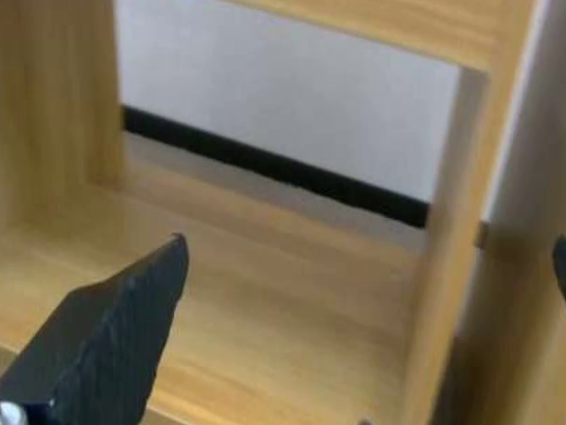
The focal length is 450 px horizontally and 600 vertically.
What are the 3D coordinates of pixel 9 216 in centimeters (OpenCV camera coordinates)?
(-37.0, 0.6, 65.6)

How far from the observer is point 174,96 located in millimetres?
1101

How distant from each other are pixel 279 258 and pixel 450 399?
0.966 ft

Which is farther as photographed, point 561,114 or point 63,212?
point 63,212

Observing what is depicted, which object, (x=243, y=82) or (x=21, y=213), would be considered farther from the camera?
(x=243, y=82)

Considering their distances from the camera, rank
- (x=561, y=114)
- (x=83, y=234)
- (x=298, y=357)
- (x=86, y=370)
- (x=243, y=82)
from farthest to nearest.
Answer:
(x=243, y=82) → (x=83, y=234) → (x=298, y=357) → (x=561, y=114) → (x=86, y=370)

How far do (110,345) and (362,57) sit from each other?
900 mm

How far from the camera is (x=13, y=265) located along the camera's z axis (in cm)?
60.3

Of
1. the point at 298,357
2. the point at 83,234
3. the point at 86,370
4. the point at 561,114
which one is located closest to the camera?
the point at 86,370

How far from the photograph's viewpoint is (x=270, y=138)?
1052mm

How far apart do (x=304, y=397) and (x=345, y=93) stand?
1.951 feet

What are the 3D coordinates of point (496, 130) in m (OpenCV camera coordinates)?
(0.127, -0.037, 0.256)

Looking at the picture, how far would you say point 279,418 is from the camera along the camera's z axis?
1.519 ft

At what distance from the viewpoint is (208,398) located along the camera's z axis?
0.476 meters

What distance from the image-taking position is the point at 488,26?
24.4 centimetres

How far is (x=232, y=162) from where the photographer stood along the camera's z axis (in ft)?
3.590

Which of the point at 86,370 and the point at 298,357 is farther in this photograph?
the point at 298,357

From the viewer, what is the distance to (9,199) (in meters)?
0.651

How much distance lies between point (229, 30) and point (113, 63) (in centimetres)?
28.8

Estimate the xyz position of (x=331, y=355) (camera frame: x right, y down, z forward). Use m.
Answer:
(0.059, 0.131, 0.537)

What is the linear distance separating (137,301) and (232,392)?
0.410 metres

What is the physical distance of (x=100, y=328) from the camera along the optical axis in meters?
0.085

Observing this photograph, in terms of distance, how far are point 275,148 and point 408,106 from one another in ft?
1.019
